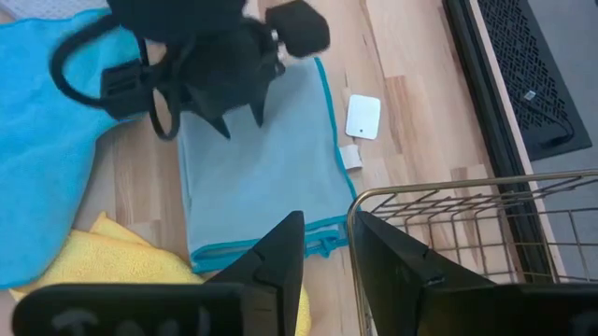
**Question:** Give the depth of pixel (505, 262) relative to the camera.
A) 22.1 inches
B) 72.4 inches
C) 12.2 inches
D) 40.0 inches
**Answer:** C

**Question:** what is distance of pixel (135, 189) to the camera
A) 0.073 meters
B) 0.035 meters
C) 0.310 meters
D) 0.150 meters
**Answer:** C

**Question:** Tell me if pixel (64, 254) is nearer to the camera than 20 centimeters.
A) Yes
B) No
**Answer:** B

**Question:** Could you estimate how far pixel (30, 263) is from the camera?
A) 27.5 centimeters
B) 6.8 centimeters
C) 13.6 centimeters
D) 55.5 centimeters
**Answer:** A

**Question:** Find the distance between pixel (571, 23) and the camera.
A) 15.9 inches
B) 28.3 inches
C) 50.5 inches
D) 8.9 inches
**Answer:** B

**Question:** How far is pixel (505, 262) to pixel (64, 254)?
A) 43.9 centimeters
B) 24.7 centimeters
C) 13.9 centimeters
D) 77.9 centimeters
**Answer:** A

